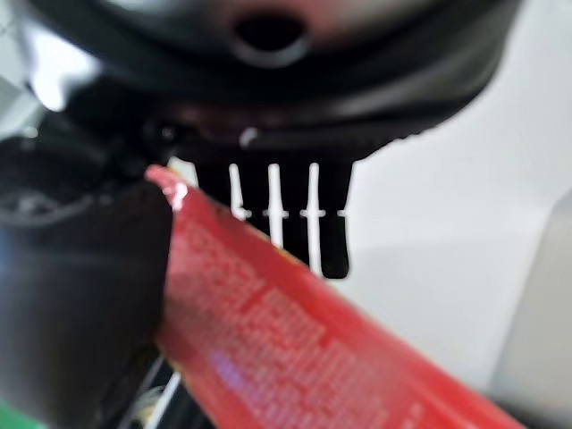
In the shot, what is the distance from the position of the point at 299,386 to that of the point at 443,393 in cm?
5.5

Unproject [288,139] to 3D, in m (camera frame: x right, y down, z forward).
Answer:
(0.001, -0.019, 0.061)

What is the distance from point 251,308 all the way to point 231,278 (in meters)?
0.01

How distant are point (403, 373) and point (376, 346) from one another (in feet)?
0.03

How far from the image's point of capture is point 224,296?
75mm

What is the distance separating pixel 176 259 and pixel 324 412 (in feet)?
0.18

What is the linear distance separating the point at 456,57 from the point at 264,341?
7.2 cm

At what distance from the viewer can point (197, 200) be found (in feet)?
0.29

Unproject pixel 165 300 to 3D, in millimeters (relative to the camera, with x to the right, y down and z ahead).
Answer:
(-33, 21, 74)

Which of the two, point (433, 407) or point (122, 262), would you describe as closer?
point (122, 262)

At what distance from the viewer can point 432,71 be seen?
4.8 cm

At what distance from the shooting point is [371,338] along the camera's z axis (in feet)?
0.23

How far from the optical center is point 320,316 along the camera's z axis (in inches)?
2.86

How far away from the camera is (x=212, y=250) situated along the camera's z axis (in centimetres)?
8.1

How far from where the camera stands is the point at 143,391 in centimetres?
7.4

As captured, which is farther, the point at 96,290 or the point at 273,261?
the point at 273,261

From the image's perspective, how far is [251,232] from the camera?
8.5 cm

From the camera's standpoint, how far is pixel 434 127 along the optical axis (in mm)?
61

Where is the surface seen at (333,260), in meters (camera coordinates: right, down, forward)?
(0.021, 0.016, 0.117)

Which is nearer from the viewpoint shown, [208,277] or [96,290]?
[96,290]

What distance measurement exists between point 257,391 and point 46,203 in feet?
0.19
